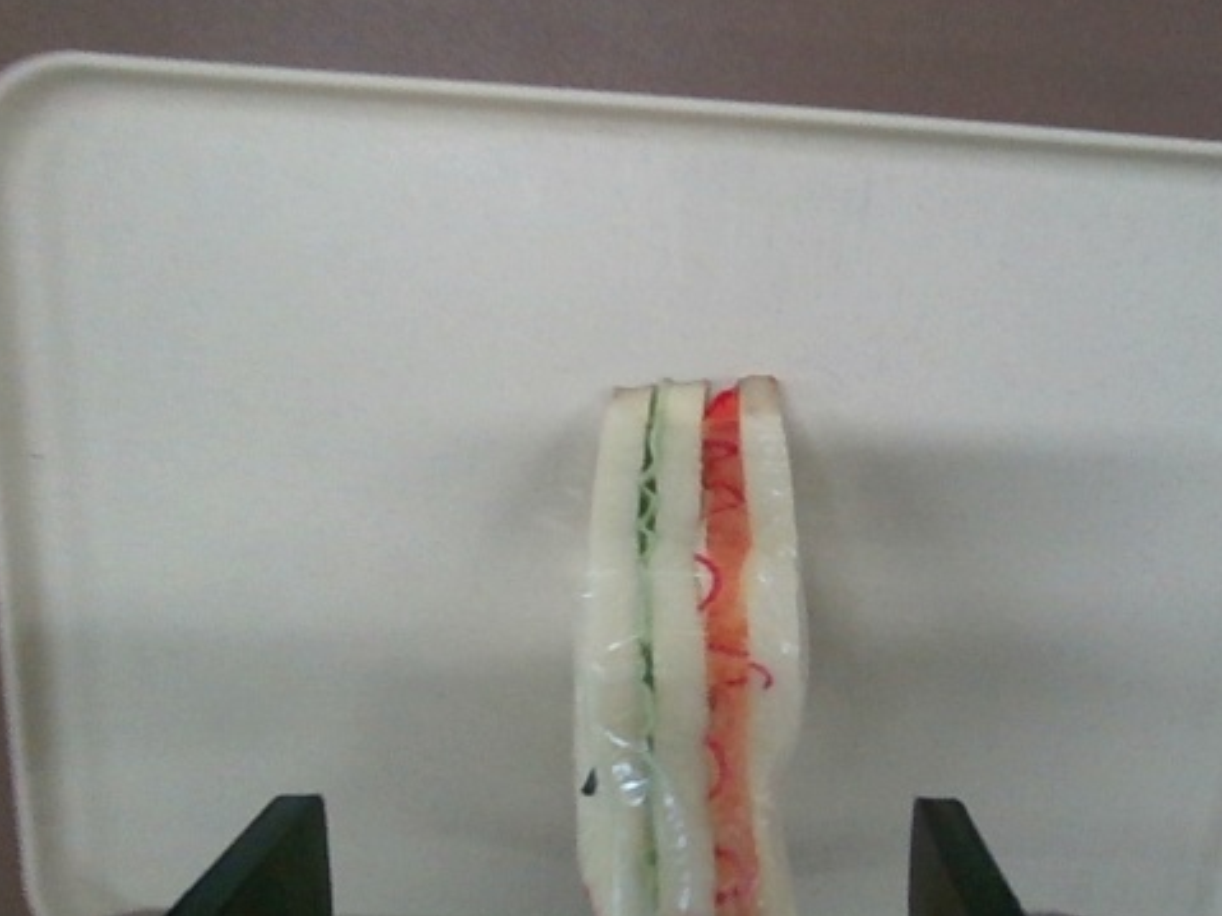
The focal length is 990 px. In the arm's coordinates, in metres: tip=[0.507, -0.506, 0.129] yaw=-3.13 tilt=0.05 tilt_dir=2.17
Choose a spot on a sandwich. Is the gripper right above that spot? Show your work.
Sandwich: at (697, 687)
Spot straight below the gripper: (638, 660)
Offset right in the image ≈ 0.014 m
Offset up in the image ≈ -0.006 m
Image right, in the arm's axes = (cos(yaw), sin(yaw)) = (cos(-3.13), sin(-3.13)) = (-1.000, -0.012)
Image up, in the arm's axes = (-sin(yaw), cos(yaw)) = (0.012, -1.000)
Move = offset right × image right + offset up × image up = 0.014 × (-1.000, -0.012) + (-0.006) × (0.012, -1.000) = (-0.014, 0.006) m
Target = tip + move = (0.507, -0.506) + (-0.014, 0.006) = (0.493, -0.500) m
Distance to move = √((-0.014)² + 0.006²) = 0.015 m
Lined up (within 0.02 m)? 0.015 < 0.02, so yes
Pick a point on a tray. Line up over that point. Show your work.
Tray: at (261, 378)
Spot straight below the gripper: (638, 660)
Offset right in the image ≈ -0.102 m
Offset up in the image ≈ 0.061 m
Image right, in the arm's axes = (cos(yaw), sin(yaw)) = (cos(-3.13), sin(-3.13)) = (-1.000, -0.012)
Image up, in the arm's axes = (-sin(yaw), cos(yaw)) = (0.012, -1.000)
Move = offset right × image right + offset up × image up = -0.102 × (-1.000, -0.012) + 0.061 × (0.012, -1.000) = (0.103, -0.060) m
Target = tip + move = (0.507, -0.506) + (0.103, -0.060) = (0.610, -0.566) m
Distance to move = √(0.103² + (-0.060)²) = 0.119 m
Lined up already (within 0.02 m)? 0.119 ≥ 0.02, so no
